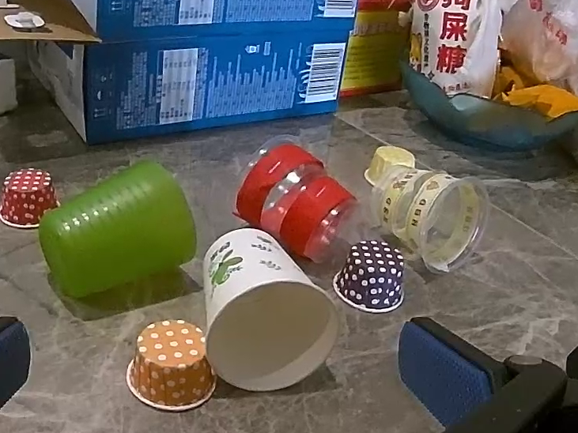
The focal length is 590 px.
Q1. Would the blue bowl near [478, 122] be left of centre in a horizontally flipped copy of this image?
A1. Yes.

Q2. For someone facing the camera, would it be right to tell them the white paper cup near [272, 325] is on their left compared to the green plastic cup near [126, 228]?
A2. Yes.

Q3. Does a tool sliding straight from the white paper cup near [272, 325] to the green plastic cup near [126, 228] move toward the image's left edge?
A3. Yes.

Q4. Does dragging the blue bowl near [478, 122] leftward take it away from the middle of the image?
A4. No.

